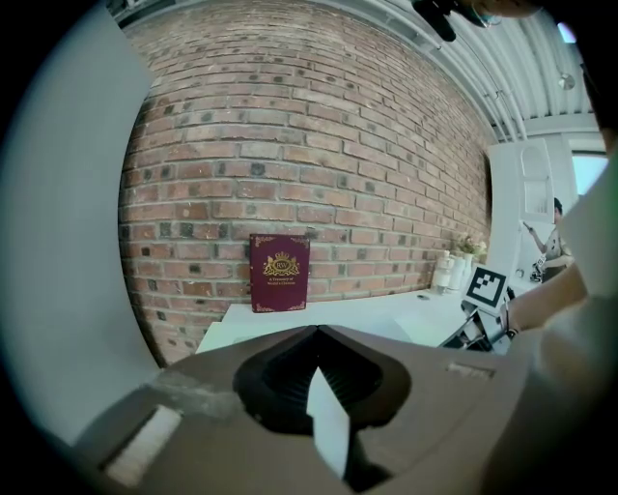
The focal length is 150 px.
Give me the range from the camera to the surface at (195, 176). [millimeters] 318
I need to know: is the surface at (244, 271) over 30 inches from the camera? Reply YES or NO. NO.
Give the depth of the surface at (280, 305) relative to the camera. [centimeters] 39.4
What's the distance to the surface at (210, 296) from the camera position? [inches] 15.2
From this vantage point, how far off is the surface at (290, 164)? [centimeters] 38.0
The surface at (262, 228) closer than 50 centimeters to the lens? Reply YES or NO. YES.
